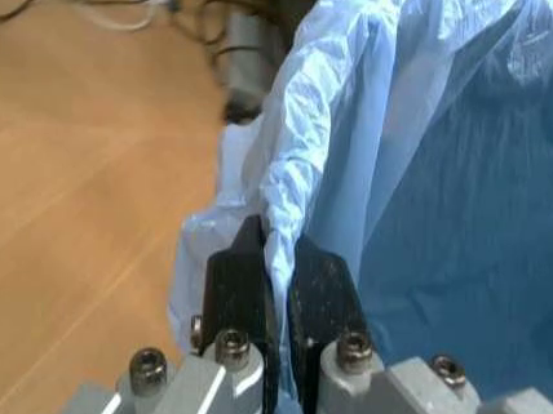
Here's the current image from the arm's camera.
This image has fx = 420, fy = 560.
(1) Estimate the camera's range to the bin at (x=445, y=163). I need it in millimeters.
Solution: I'd estimate 186 mm.
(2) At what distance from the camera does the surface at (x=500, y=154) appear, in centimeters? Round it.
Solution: I'd say 18 cm.
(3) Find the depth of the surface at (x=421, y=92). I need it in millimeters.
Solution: The surface at (x=421, y=92) sits about 157 mm away.
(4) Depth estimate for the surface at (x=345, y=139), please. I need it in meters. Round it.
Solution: I'd say 0.15 m.
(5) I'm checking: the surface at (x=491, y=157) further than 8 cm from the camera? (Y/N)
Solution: Y
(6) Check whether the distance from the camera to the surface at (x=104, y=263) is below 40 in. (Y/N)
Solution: Y
